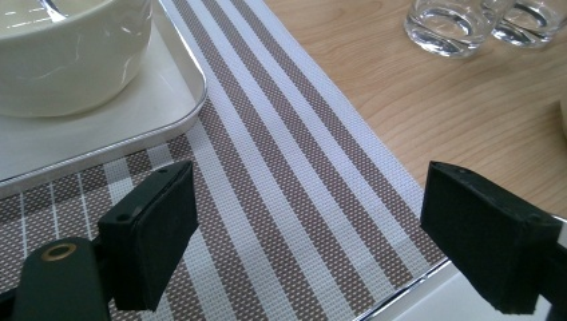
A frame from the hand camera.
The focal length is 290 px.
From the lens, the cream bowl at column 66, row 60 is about 121 millimeters away.
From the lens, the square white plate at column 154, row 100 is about 177 millimeters away.
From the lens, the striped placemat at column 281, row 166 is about 162 millimeters away.
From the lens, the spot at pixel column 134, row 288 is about 66 millimeters away.
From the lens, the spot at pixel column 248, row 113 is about 181 millimeters away.
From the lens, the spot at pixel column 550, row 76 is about 228 millimeters away.
